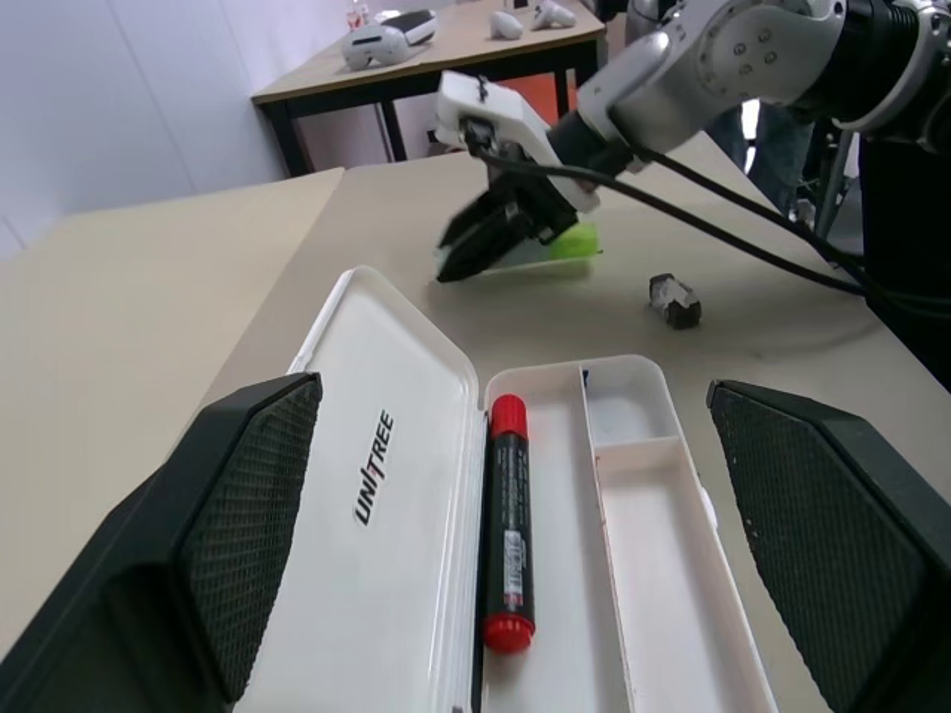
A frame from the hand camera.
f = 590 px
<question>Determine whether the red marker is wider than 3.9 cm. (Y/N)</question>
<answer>N</answer>
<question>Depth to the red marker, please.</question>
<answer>21 cm</answer>
